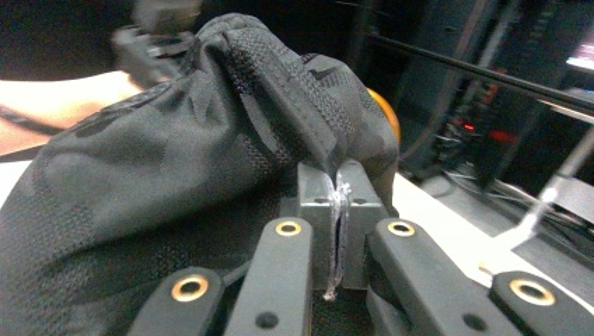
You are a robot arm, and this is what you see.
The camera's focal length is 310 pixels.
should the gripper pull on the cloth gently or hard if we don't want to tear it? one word Gently
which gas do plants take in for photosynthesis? Carbon dioxide
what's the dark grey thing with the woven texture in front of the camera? It's a piece of dark grey fabric, possibly a garment or a bag.
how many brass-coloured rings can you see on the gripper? Four rings
Depth reading at the surface at (394, 248)? ~6.6 cm
